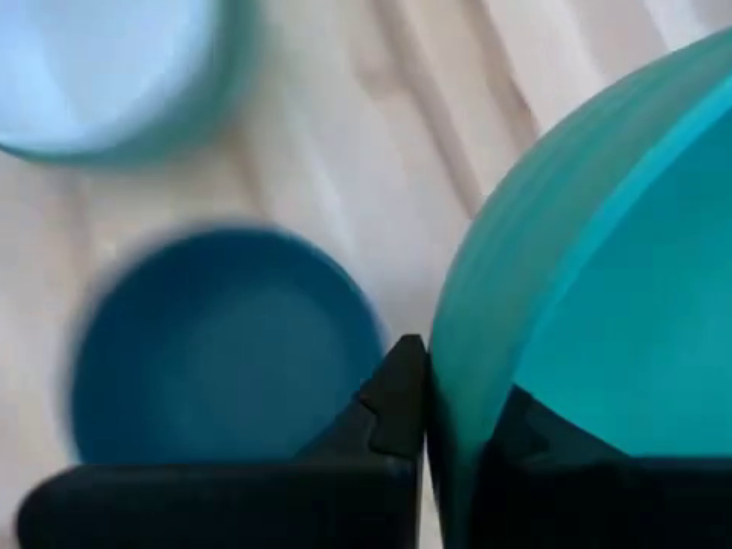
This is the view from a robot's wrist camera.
Question: What's the depth to the teal bowl at 659,261?
a. 0.125 m b. 0.065 m
Answer: a

Question: Which is nearer to us in this shot, the spot at 221,29 or the spot at 244,86?
a. the spot at 244,86 b. the spot at 221,29
Answer: b

Question: Tell me if the spot at 610,314 is beyond 0.05 m from the camera.
a. Yes b. No
Answer: a

